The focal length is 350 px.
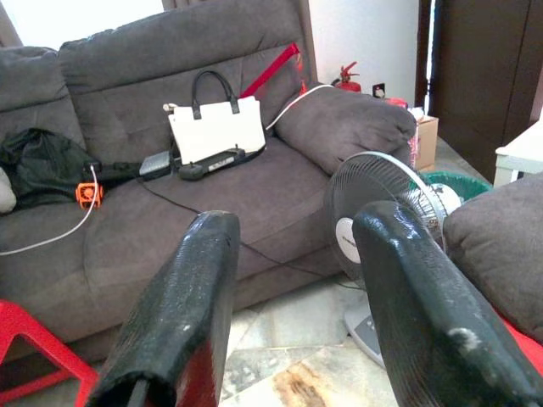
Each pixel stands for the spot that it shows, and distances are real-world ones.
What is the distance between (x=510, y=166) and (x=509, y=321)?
78.1 cm

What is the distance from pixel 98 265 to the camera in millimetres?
827

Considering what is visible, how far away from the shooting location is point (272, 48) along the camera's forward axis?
1266 mm

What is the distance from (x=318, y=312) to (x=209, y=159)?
574 mm

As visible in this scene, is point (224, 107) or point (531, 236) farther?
point (224, 107)

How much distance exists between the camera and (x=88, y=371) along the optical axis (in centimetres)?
87.4

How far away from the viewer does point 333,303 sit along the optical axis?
108.4cm

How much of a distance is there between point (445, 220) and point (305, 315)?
2.100ft

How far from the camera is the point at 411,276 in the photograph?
65 millimetres

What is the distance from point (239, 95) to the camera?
119.6 cm

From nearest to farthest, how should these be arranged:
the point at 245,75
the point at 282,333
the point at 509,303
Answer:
the point at 509,303 → the point at 282,333 → the point at 245,75

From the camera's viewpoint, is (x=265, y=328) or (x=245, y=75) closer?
(x=265, y=328)

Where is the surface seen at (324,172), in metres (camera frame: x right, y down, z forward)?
(0.142, -0.082, 0.951)

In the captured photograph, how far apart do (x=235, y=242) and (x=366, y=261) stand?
36 millimetres

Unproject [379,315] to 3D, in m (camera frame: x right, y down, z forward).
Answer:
(0.026, 0.028, 0.084)

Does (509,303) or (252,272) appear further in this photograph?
(252,272)

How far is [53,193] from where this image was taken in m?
1.061

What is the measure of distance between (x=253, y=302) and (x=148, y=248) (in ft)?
1.172

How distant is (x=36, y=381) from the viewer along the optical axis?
88.9 centimetres

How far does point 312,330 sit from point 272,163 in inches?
20.03

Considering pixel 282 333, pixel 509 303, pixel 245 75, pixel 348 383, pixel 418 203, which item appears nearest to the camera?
pixel 509 303

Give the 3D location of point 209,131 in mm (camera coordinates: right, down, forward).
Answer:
(-197, -224, 1083)

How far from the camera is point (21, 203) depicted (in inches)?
40.86
